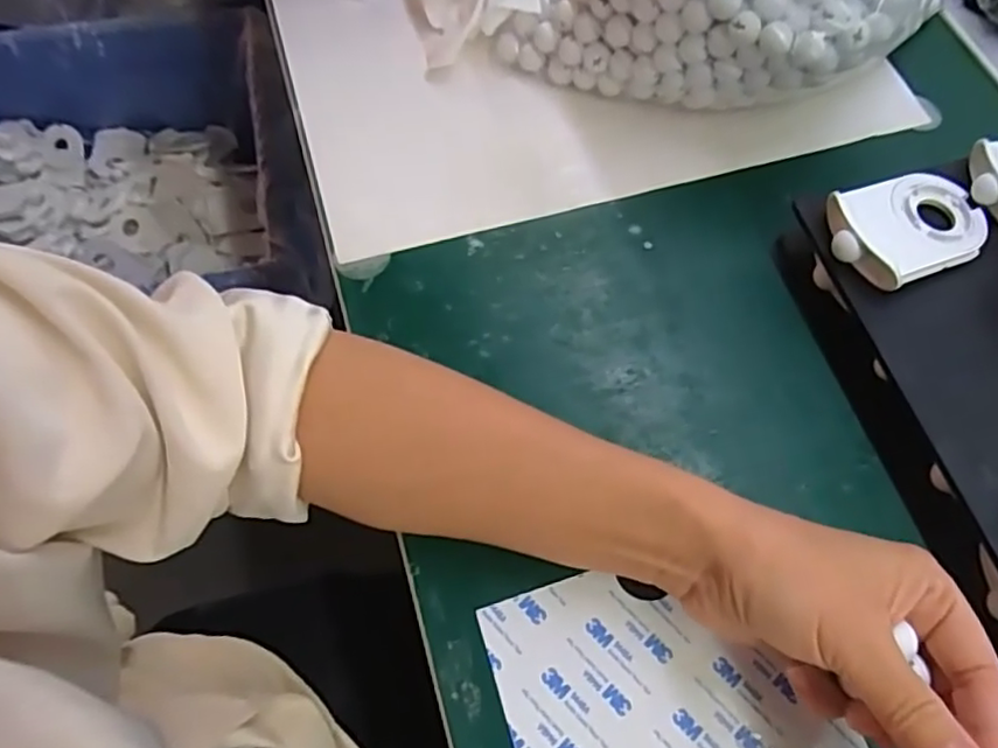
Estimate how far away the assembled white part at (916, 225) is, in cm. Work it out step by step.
Endpoints: (831, 252), (985, 215)
Real size ~ 8.1 cm
Size in the image = sqrt((985 - 831)**2 + (252 - 215)**2) = 158 px
Focal length ~ 700 px
Distance from the camera = focal length * real size / size in the image = 700 * 8.1 / 158 = 35.9 cm
